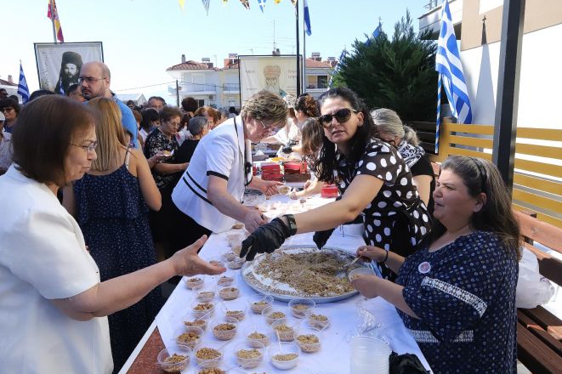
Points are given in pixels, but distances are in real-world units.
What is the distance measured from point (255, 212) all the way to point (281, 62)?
1349 cm

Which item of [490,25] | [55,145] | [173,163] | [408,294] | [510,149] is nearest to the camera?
[55,145]

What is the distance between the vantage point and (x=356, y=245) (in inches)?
111

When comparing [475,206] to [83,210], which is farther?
[83,210]

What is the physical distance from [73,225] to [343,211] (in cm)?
127

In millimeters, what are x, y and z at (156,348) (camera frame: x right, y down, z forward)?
(-481, 627, 1524)

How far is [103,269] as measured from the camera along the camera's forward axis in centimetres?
248

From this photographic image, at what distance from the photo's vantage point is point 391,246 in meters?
2.38

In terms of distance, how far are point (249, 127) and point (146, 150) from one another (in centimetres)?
274

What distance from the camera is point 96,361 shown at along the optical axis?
1.40 meters

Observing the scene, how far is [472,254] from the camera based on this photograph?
151cm

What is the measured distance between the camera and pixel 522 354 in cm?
245

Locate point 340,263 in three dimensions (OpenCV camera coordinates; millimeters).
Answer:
(346, 443, 2312)

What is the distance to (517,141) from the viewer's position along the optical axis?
6.40 m

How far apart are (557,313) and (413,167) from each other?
1.75 meters

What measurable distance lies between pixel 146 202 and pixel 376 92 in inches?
391

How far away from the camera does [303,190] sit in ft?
14.1

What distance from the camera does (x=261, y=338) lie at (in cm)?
153

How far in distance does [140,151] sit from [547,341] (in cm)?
291

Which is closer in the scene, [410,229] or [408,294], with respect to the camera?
[408,294]

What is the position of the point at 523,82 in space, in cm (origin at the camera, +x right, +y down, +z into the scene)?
(434, -187, 715)

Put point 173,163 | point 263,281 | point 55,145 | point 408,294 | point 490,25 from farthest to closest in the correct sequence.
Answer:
point 490,25
point 173,163
point 263,281
point 408,294
point 55,145

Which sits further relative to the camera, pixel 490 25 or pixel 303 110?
pixel 490 25
